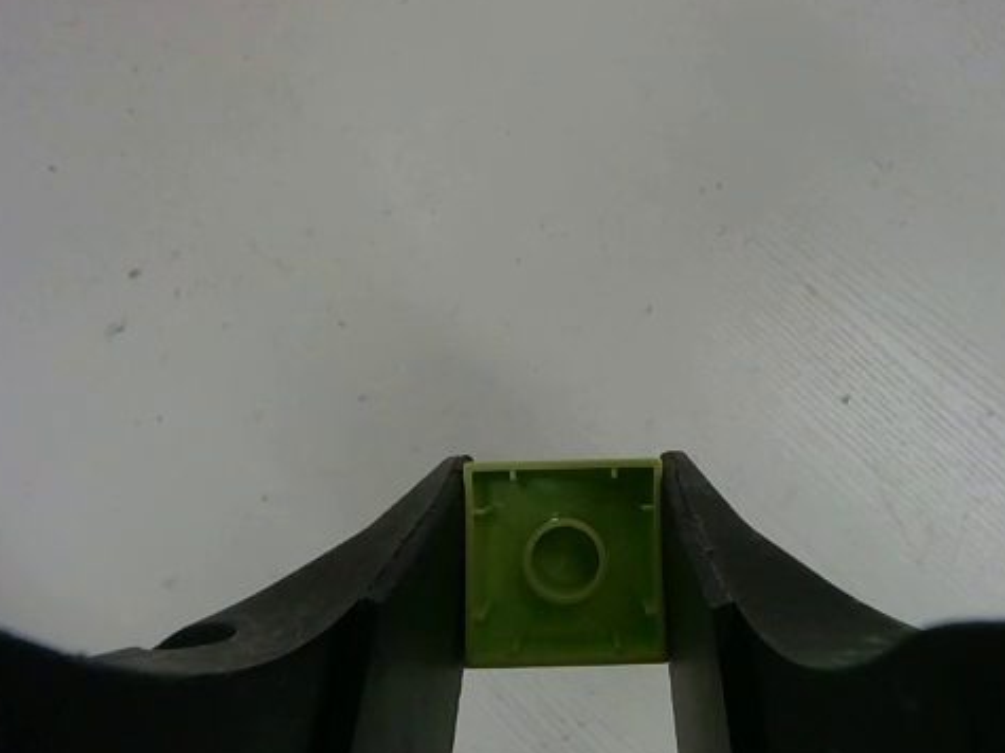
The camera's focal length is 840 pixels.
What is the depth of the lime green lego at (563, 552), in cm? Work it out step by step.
True size ≈ 3.0 cm
Edges: (561, 463), (566, 662)
Size in pixels = √((566 - 561)² + (662 - 463)²) = 199 px
Depth = focal length · true size / size in pixels = 840 · 3.0 / 199 = 12.7 cm
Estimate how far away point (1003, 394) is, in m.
0.327
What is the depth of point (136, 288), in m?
0.386
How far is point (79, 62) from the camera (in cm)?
39.9
